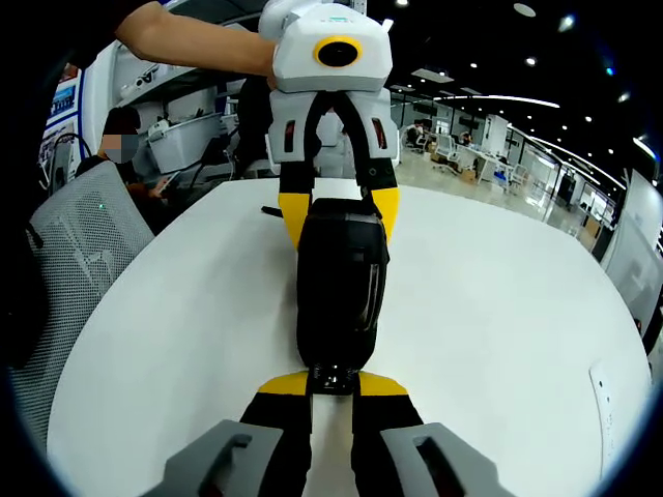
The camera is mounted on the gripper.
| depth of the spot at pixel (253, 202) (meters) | 0.35 |
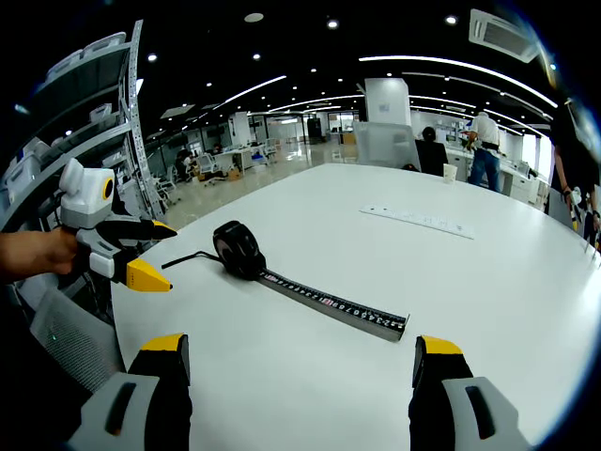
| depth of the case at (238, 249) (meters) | 0.29 |
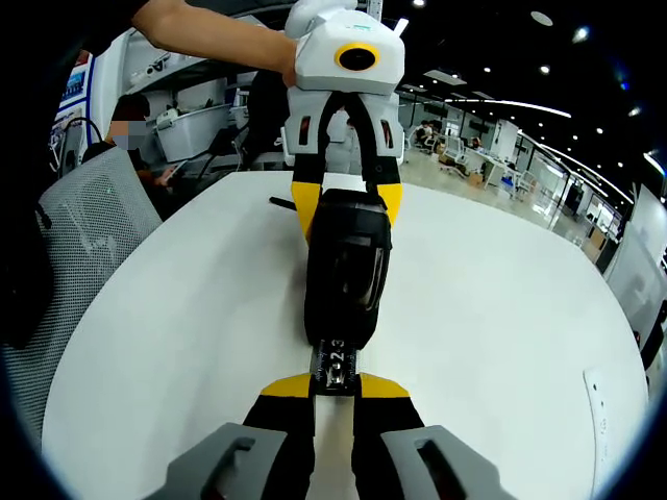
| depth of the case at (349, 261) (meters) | 0.11 |
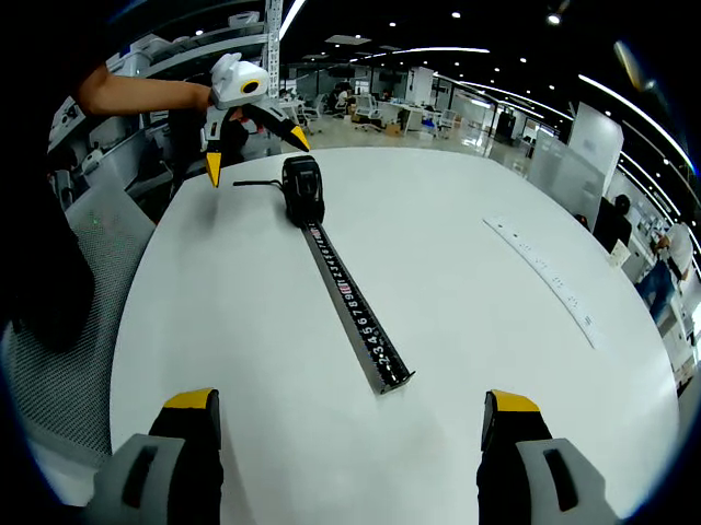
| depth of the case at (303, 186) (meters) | 0.27 |
